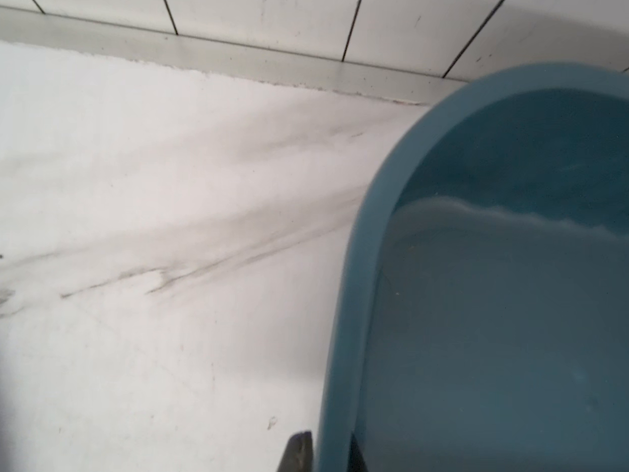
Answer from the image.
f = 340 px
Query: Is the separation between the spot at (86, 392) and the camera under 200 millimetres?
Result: Yes.
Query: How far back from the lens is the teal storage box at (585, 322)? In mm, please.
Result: About 135 millimetres.
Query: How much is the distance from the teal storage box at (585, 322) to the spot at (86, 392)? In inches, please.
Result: About 8 inches.
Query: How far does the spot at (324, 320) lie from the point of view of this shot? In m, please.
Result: About 0.13 metres.
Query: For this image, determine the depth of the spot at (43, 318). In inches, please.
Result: About 5 inches.
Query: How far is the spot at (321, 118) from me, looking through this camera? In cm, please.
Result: About 15 centimetres.
